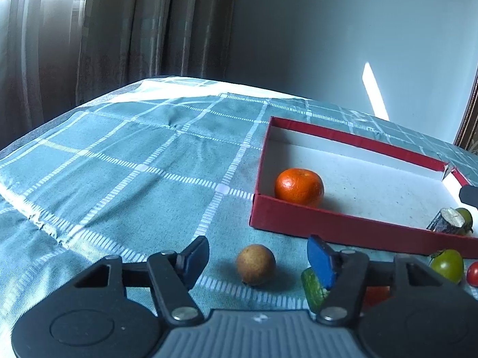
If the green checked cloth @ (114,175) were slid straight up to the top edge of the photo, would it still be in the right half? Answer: no
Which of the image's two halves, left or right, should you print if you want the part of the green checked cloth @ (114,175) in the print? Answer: left
